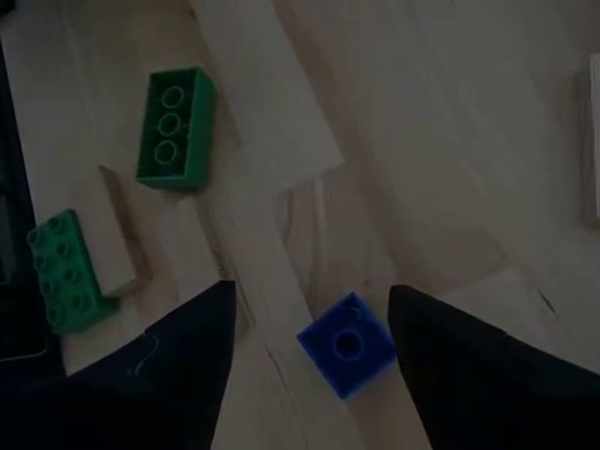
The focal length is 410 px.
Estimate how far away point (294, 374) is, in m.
0.197
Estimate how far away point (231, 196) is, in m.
0.226
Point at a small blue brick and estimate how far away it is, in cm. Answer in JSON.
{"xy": [345, 341], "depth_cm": 17.4}
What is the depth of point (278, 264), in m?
0.211
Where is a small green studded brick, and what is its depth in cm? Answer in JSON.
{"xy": [76, 305], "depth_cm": 22.0}
